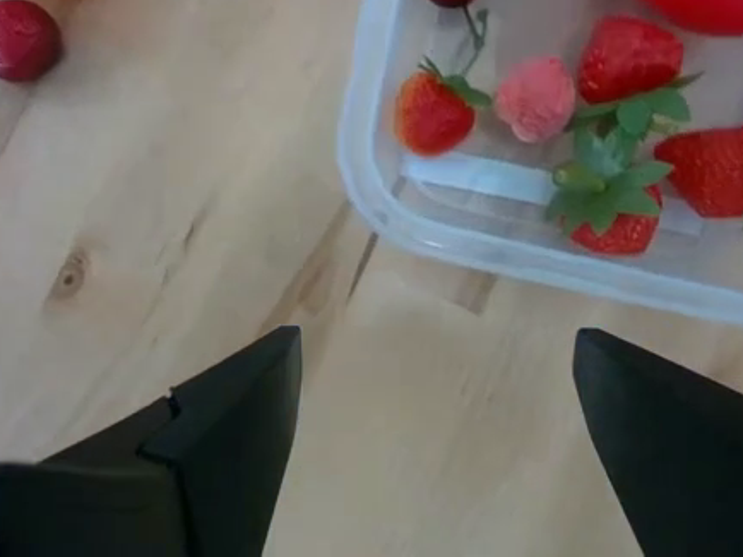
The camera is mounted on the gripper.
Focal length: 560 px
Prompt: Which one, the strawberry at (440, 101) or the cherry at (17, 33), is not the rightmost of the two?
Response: the cherry

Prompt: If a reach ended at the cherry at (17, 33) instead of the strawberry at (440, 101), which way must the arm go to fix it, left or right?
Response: right

